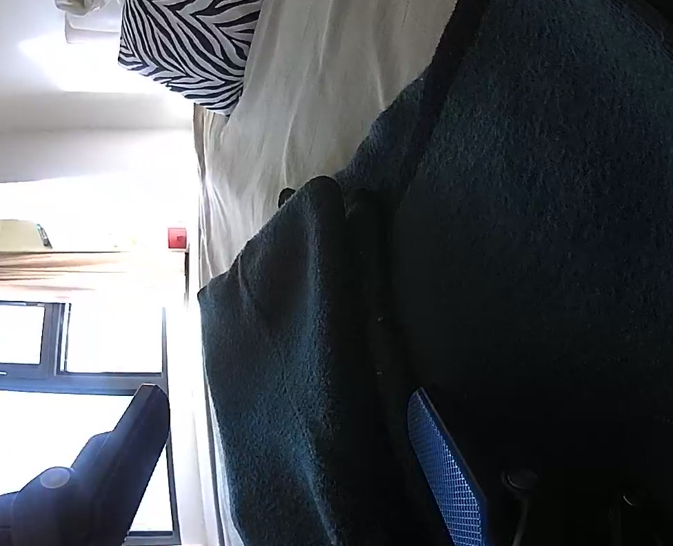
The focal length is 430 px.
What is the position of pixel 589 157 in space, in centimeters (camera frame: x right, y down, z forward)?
(6.5, -2.9, 9.1)

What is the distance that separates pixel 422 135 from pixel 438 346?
0.076 meters

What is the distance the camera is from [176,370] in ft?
8.468

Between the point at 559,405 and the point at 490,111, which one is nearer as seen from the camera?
the point at 559,405

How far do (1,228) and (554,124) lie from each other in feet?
10.637

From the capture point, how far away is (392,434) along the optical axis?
0.139 metres

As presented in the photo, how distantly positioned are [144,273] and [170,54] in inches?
92.85

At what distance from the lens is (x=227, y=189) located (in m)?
0.684

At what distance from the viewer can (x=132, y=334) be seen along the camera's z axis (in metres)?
2.731

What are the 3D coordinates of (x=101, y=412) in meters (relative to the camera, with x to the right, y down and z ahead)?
(-1.567, 0.946, 2.440)

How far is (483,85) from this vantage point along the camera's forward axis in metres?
0.123

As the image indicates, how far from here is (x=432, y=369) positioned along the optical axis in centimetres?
14.0

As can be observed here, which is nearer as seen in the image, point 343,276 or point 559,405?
point 559,405

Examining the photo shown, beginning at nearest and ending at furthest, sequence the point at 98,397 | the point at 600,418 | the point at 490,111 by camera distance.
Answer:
the point at 600,418
the point at 490,111
the point at 98,397

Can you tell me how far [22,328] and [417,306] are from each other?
3.234 meters

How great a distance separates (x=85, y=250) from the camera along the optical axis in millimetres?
2584

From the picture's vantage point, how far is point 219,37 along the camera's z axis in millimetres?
613

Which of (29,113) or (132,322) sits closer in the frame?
(29,113)

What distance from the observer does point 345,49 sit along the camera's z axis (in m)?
0.251

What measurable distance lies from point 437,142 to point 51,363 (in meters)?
3.068

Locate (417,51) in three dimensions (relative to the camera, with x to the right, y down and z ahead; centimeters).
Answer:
(4.0, -10.3, 17.8)

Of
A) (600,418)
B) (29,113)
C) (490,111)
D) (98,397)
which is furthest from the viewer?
(98,397)

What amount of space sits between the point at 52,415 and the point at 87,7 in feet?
8.543
